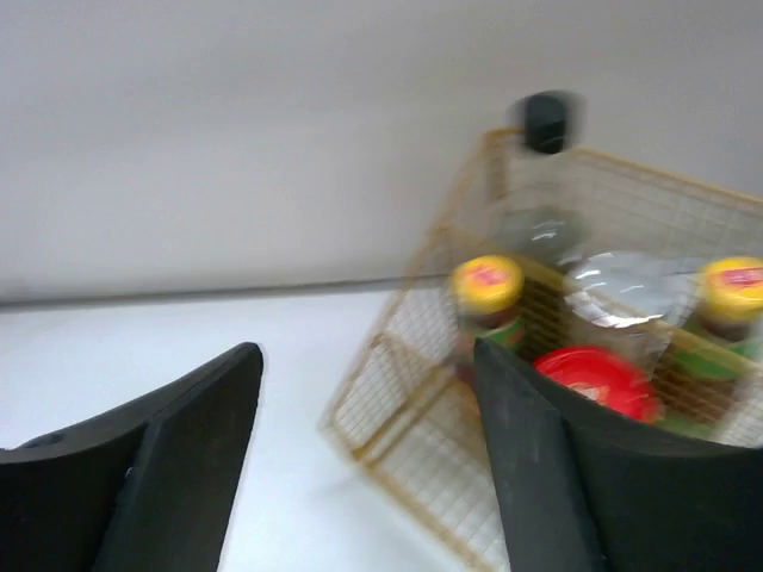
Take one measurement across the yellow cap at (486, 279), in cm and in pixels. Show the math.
Real size ~ 3.2 cm
Edges: (479, 258), (497, 310)
Apparent size = sqrt((497 - 479)**2 + (310 - 258)**2) = 55 px
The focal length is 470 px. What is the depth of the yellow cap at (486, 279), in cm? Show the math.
Depth = focal length * real size / apparent size = 470 * 3.2 / 55 = 27.3 cm
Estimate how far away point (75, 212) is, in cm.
56.3
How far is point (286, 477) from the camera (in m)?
0.449
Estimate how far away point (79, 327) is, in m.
0.646
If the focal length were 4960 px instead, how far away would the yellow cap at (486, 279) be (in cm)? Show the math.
Depth = focal length * real size / apparent size = 4960 * 3.2 / 55 = 288.6 cm
